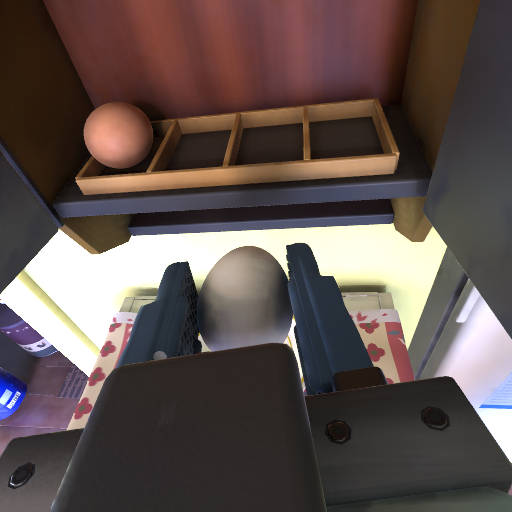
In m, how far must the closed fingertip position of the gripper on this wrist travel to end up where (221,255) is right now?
0.259

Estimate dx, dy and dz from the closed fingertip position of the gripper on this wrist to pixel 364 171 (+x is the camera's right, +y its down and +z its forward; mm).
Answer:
(70, -60, 41)

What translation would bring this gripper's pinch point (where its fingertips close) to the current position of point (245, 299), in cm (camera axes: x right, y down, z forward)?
(0.3, 0.6, -3.2)

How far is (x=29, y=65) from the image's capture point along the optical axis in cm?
21.6

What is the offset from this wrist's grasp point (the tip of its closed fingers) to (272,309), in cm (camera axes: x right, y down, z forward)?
(1.3, 1.0, -2.8)

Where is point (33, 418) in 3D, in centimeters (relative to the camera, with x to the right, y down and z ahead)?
(-100.4, 73.4, 153.4)

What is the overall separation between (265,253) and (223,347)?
4.1cm

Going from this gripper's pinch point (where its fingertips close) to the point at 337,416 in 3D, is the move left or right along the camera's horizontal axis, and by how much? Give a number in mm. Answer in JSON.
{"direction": "right", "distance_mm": 22}

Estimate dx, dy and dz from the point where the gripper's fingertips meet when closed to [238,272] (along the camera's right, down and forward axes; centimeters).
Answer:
(0.0, -0.4, -3.0)

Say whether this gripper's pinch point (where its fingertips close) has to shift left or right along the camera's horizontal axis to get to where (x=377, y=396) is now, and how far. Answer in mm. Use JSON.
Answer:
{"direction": "right", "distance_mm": 31}

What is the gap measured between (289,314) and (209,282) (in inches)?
1.38

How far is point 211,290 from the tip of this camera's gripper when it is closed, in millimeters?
28

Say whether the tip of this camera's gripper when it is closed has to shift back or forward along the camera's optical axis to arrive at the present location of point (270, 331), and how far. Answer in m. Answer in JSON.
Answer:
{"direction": "back", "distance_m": 0.026}

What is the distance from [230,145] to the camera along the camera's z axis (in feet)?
0.738

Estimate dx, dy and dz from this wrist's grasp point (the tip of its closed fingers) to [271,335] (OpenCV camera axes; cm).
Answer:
(1.3, 2.1, -2.5)

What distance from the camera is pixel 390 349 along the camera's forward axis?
0.360 meters

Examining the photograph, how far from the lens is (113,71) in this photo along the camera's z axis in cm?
25.9

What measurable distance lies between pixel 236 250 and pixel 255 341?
36 mm

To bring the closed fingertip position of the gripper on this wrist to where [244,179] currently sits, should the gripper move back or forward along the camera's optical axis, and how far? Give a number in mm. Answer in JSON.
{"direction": "forward", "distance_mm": 52}

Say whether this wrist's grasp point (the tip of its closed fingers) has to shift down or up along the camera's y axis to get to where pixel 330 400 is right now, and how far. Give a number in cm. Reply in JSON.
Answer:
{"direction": "down", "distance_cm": 1.9}
